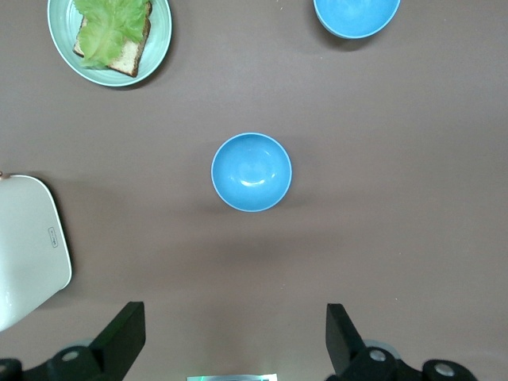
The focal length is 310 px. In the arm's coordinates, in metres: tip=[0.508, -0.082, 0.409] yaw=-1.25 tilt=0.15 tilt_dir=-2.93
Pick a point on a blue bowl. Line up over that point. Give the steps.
Blue bowl: at (251, 166)
Where the gripper would land: (254, 176)
Offset right in the image ≈ -0.004 m
Offset up in the image ≈ 0.018 m
Image right, in the arm's axes = (cos(yaw), sin(yaw)) = (cos(-1.25), sin(-1.25)) = (0.315, -0.949)
Image up, in the arm's axes = (-sin(yaw), cos(yaw)) = (0.949, 0.315)
Move = offset right × image right + offset up × image up = -0.004 × (0.315, -0.949) + 0.018 × (0.949, 0.315) = (0.016, 0.009) m
Target = tip + move = (0.508, -0.082) + (0.016, 0.009) = (0.524, -0.073) m
Distance to move = √(0.016² + 0.009²) = 0.018 m
Lined up before the move (within 0.02 m)? 0.018 < 0.02, so yes
